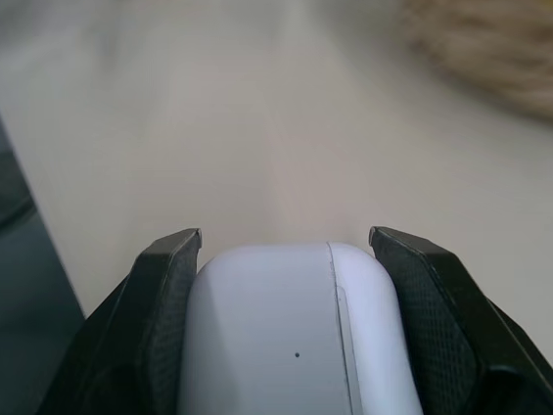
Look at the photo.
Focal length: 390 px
i need the depth for pixel (403, 234)
(in inches) Reply in plain English. -> That's 3.8 in.
Which has the lower depth value, pixel (315, 395) or pixel (109, 57)? Reply in plain English. -> Pixel (315, 395) is closer to the camera.
How far back from the lens is the small white case @ (292, 355) (inches)? Reply in plain English. -> Close to 2.7 in.
For this image, determine the depth of pixel (451, 269). (in inches) Reply in plain English. -> 2.9 in or so.
What's the distance between the small white case @ (292, 355) and pixel (109, 57) (inches)? Reply in plain English. -> It's about 9.2 in.
what is distance of pixel (335, 352) to the camera
(in inches) Reply in plain English. -> Around 2.7 in.
